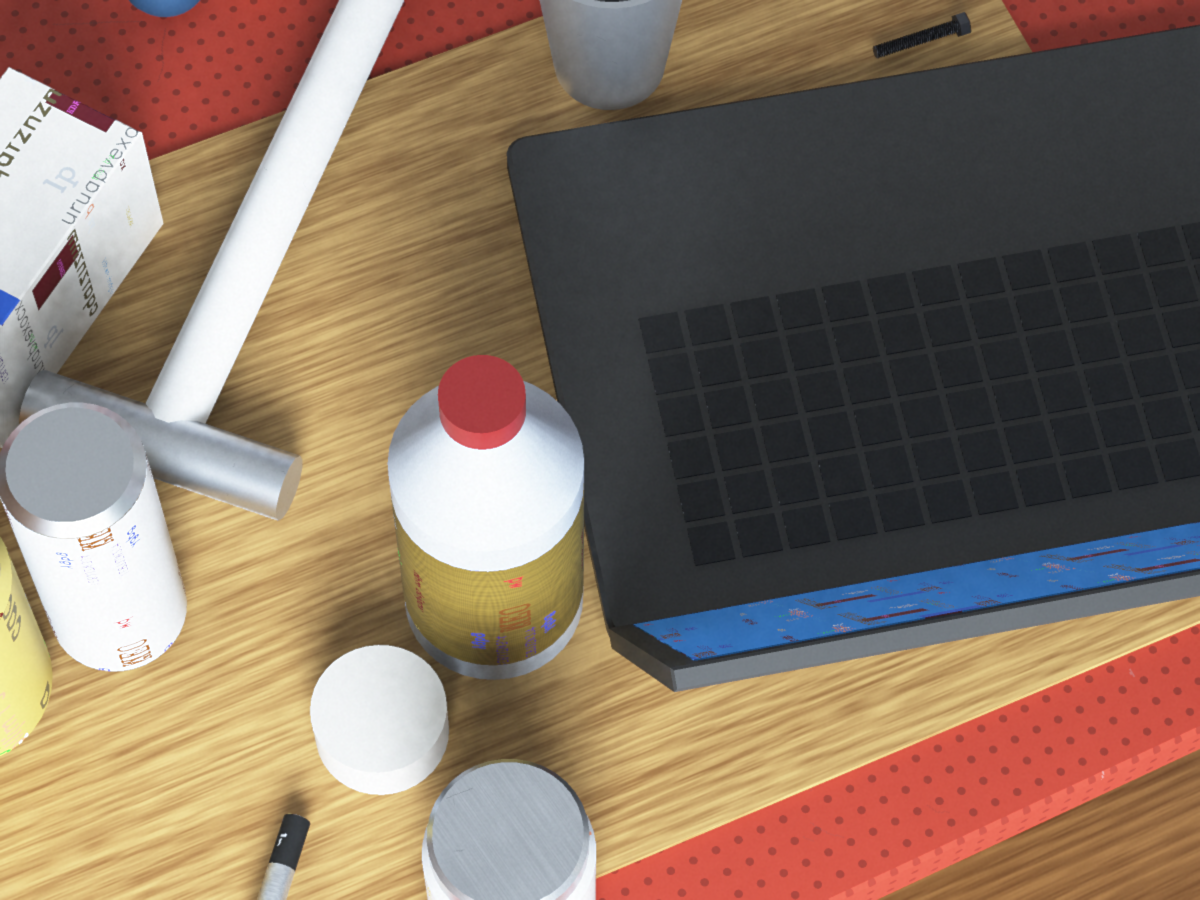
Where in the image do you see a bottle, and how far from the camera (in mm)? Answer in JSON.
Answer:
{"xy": [489, 520], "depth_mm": 1084}

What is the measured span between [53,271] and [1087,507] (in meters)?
0.415

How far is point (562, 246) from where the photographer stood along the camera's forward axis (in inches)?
50.04

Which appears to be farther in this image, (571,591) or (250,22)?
(250,22)

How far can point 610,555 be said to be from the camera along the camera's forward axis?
3.973 ft

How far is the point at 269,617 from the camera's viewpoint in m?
1.212

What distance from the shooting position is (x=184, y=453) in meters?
1.214

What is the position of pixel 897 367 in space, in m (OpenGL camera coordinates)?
(0.120, 0.033, -1.247)

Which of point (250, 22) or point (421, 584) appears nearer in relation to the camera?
point (421, 584)

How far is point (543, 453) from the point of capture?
1.084 meters

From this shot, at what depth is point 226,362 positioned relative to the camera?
1.240 metres

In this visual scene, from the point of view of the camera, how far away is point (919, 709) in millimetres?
1197

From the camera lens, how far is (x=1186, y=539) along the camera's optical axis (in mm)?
1136

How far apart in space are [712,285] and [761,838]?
0.232 metres

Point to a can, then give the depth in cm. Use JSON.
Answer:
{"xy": [93, 535], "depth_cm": 108.6}

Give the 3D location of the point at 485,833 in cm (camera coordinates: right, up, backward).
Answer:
(-4.0, -13.3, -107.4)

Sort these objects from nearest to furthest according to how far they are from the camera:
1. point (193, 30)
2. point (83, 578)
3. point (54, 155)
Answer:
point (83, 578) → point (54, 155) → point (193, 30)

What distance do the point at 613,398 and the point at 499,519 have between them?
0.168 metres

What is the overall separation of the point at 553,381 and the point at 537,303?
3.5 centimetres
